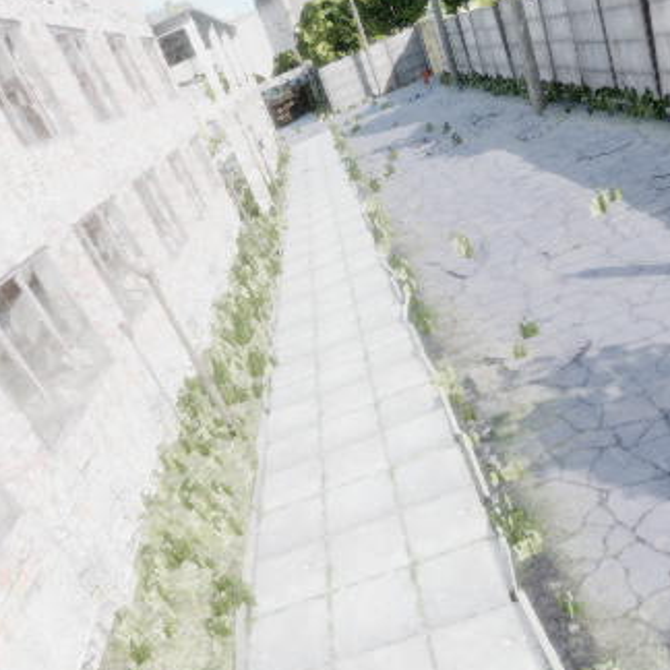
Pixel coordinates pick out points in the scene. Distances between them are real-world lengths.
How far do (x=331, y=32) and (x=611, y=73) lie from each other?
39.5 metres

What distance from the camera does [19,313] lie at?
82.1ft

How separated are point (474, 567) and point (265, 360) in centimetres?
796

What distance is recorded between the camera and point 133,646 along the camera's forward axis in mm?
7290

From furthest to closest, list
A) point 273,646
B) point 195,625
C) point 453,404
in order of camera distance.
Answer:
point 453,404 > point 195,625 > point 273,646

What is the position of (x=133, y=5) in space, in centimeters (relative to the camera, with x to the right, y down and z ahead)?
(-706, -1145, 2546)

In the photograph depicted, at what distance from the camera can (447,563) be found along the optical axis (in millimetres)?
6934

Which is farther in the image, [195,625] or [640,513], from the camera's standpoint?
[195,625]

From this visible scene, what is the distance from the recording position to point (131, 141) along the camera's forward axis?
59.7ft

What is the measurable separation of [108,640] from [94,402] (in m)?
3.72

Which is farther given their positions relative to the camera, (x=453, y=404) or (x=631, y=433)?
(x=453, y=404)

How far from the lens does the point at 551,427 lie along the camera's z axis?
8.42 meters

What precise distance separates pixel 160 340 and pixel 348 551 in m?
7.91

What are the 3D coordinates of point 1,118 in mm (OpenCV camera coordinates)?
(-5143, -3254, 10978)

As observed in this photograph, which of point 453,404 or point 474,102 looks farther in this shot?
point 474,102

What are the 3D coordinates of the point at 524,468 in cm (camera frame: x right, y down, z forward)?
(233, 166, 788)

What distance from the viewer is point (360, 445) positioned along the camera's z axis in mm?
9837

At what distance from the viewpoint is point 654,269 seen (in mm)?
11228

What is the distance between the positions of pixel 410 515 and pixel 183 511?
13.2ft

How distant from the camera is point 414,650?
19.9ft

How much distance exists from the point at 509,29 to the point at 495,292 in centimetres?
2453

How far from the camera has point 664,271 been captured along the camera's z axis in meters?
11.0

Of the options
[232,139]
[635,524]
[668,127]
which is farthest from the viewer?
[232,139]
